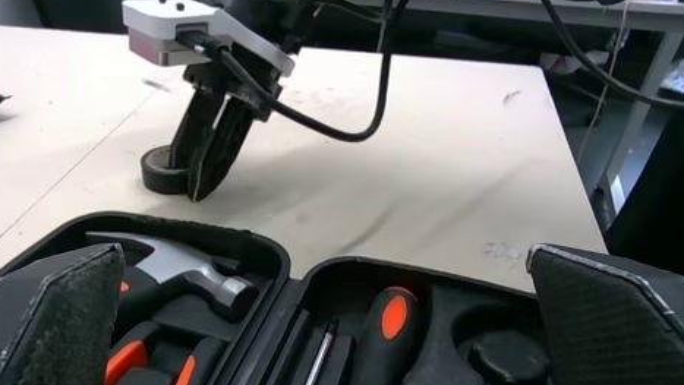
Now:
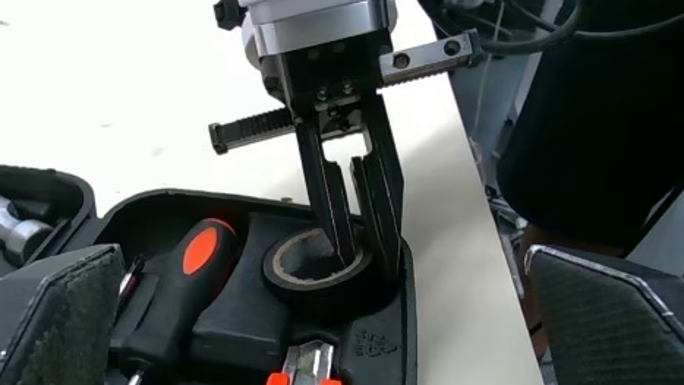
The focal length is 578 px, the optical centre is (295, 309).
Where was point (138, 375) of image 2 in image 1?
out of view
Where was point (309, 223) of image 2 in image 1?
[485, 297]
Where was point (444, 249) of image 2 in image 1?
hidden
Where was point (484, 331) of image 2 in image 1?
out of view
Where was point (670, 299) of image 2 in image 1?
on the gripper
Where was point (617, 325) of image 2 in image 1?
on the gripper
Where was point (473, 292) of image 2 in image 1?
hidden
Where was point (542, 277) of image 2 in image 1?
on the gripper
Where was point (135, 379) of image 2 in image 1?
out of view
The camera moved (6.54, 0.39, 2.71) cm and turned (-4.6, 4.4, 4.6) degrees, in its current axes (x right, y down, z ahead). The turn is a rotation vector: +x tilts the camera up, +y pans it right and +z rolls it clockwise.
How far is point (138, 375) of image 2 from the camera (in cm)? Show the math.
Match in image 1: out of view, so can't triangulate
Estimated depth ≈ 20.6 cm
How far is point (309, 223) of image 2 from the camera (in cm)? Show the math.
Match in image 1: (485, 297)
Lens distortion: small
Corrected for the turn = (485, 297) rotated by (4.6, -4.4, -4.6) degrees = (435, 238)
Parallax in x = 435 − 309 = 126 px
Pixels from centre = 435 − 295 = 140 px
Depth = (focal length × move right − pixels from centre × move ahead) / parallax = (578 × 6.54 − 140 × 2.71) / 126 = (3780.12 − 379.4) / 126 = 3400.72 / 126 = 27.0 cm
